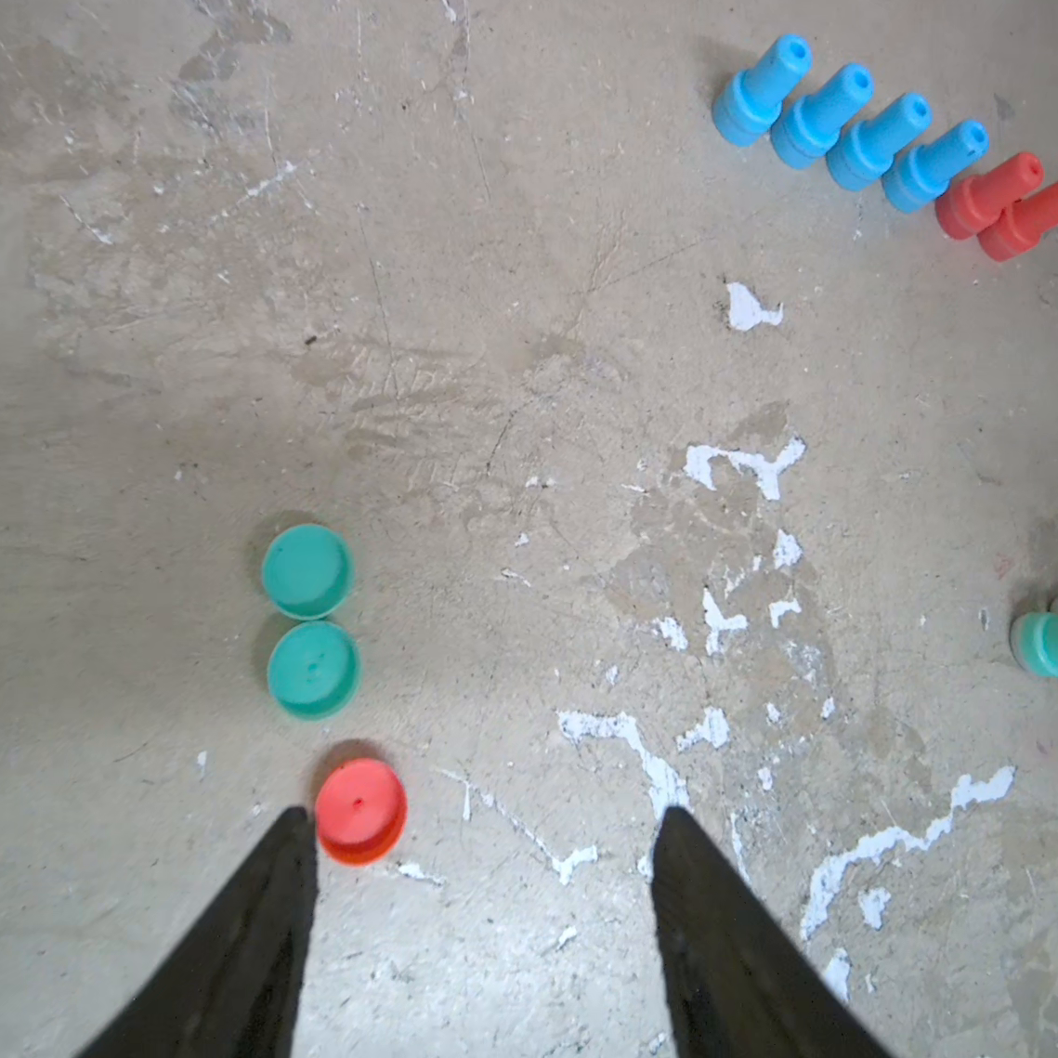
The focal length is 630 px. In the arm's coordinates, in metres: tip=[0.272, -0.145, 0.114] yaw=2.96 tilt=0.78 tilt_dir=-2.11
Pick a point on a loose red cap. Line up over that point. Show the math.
Loose red cap: pixel (360, 809)
Where the gripper would land: (381, 755)
Gap right in the image ≈ -0.005 m
Gap up in the image ≈ -0.013 m
Image right, in the arm's axes = (cos(yaw), sin(yaw)) = (cos(2.96), sin(2.96)) = (-0.984, 0.181)
Image up, in the arm's axes = (-sin(yaw), cos(yaw)) = (-0.181, -0.984)
Move = gap right × image right + gap up × image up = -0.005 × (-0.984, 0.181) + (-0.013) × (-0.181, -0.984) = (0.007, 0.012) m
Target = tip + move = (0.272, -0.145) + (0.007, 0.012) = (0.279, -0.133) m
Distance to move = √(0.007² + 0.012²) = 0.014 m
Lined up before the move (within 0.02 m)? 0.014 < 0.02, so yes
